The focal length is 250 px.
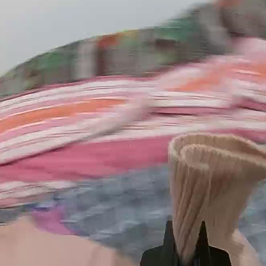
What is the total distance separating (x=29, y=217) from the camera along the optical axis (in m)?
0.40

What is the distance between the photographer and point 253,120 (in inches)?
13.42

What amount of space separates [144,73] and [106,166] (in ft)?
0.66

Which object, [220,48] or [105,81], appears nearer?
[220,48]

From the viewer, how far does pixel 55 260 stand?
12.89 inches

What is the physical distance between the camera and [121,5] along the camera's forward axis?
501 mm

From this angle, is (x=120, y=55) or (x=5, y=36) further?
(x=5, y=36)

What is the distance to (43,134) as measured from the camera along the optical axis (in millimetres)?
403

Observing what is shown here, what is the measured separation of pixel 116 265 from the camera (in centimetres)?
29.4

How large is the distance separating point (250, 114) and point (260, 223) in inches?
6.48

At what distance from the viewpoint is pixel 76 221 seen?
1.198 ft

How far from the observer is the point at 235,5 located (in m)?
0.39

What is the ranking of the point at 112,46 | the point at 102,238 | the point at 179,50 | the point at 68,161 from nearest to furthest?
the point at 102,238 → the point at 68,161 → the point at 179,50 → the point at 112,46

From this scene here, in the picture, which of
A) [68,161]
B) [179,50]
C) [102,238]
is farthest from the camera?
[179,50]

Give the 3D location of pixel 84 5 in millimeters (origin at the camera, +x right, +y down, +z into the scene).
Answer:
(-122, -291, 510)

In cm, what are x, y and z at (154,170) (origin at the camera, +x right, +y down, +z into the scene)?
(3.1, 5.4, 35.5)

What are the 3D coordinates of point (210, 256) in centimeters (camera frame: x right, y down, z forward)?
(2.5, 4.2, 7.5)

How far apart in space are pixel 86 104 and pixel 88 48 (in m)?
0.16

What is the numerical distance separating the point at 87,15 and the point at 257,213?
1.700ft

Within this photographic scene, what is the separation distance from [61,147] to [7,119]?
0.475 feet

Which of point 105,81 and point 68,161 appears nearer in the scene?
point 68,161

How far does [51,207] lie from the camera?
0.38m

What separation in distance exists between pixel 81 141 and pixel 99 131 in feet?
0.11
